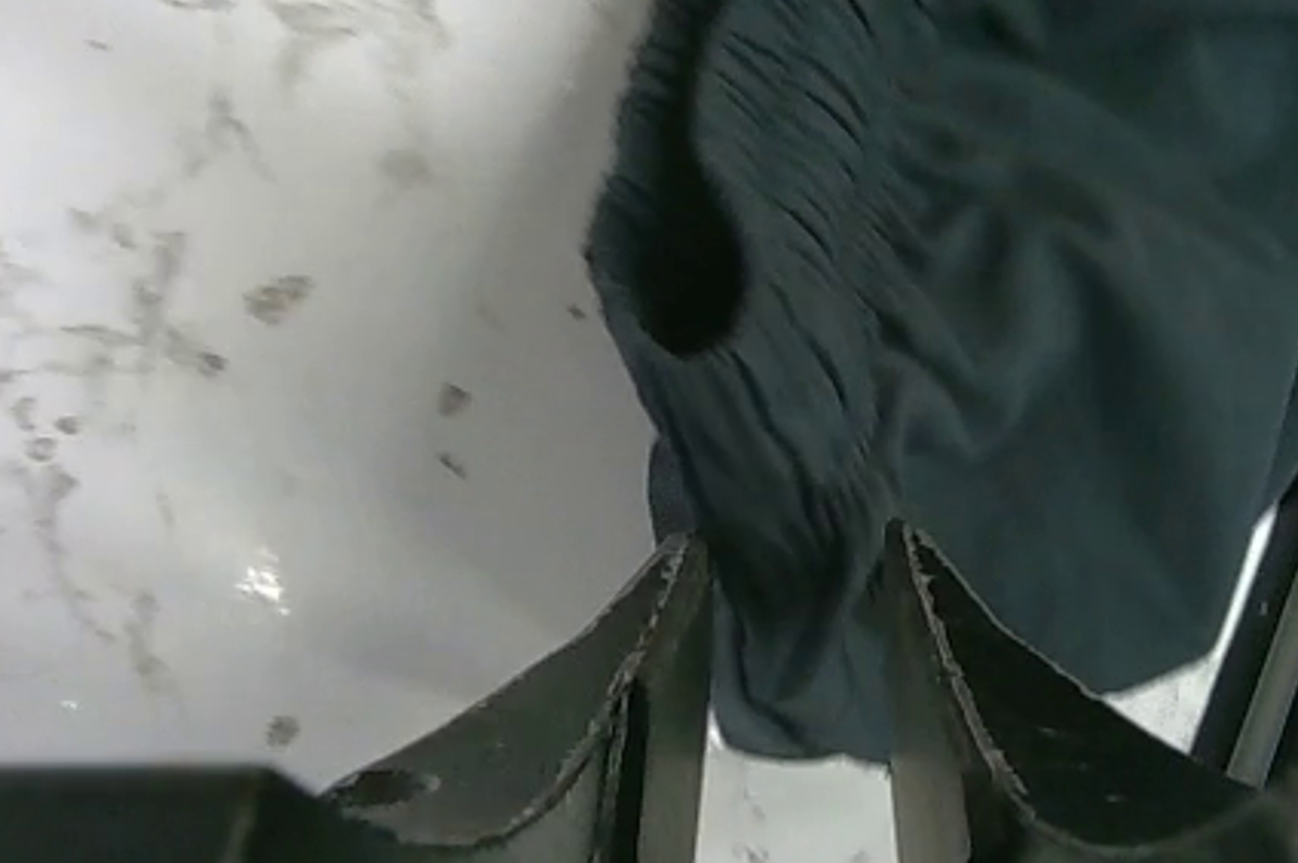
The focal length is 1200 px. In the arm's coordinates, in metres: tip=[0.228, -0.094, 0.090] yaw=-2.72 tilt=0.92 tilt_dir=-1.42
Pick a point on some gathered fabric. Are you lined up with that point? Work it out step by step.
Gathered fabric: pixel (1097, 133)
Where the gripper would land, going straight down: (765, 549)
Error right in the picture ≈ 0.088 m
Error up in the picture ≈ 0.074 m
Picture right, in the arm's axes = (cos(yaw), sin(yaw)) = (cos(-2.72), sin(-2.72)) = (-0.912, -0.409)
Picture up, in the arm's axes = (-sin(yaw), cos(yaw)) = (0.409, -0.912)
Move = error right · picture right + error up · picture up = 0.088 · (-0.912, -0.409) + 0.074 · (0.409, -0.912) = (-0.050, -0.103) m
Target = tip + move = (0.228, -0.094) + (-0.050, -0.103) = (0.178, -0.197) m
Distance to move = √((-0.050)² + (-0.103)²) = 0.114 m
Lined up (within 0.02 m)? 0.114 ≥ 0.02, so no
